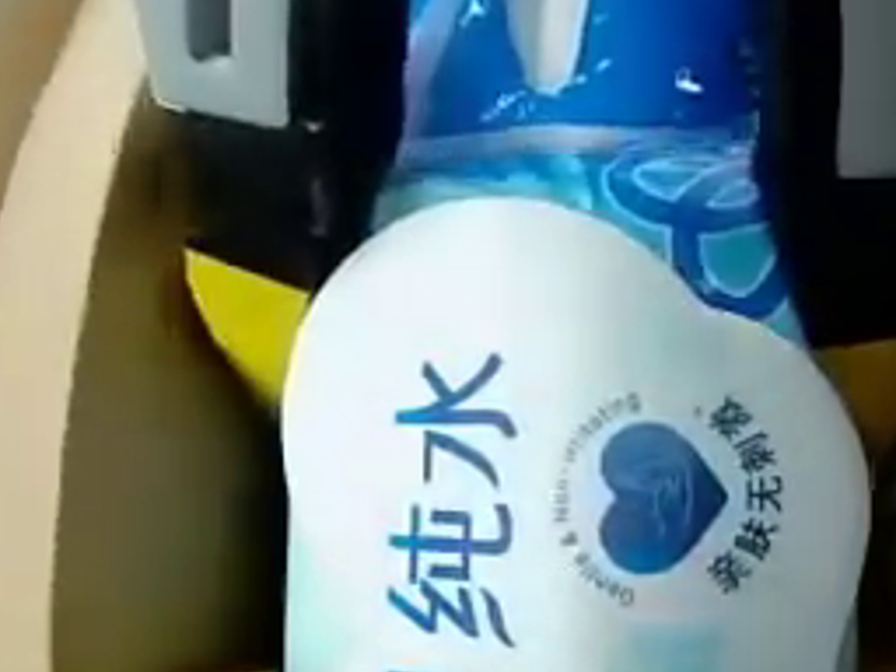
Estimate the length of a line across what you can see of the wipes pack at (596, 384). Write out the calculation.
Physical size ~ 7.0 cm
Endpoints: (287, 389), (823, 381)
Size in the image = sqrt((823 - 287)**2 + (389 - 381)**2) = 536 px
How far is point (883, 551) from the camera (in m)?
0.123
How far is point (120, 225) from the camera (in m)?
0.090
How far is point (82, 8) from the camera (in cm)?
21.8
